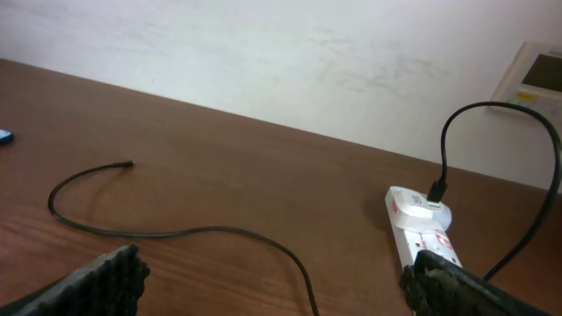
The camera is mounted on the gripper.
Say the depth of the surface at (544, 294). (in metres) ~0.344 m
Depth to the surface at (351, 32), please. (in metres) ~0.530 m
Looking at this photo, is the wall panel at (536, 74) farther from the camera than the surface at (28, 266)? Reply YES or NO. YES
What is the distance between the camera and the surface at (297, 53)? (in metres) ~0.559 m
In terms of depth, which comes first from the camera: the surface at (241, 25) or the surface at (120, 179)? the surface at (120, 179)
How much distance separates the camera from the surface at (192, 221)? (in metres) ~0.333 m
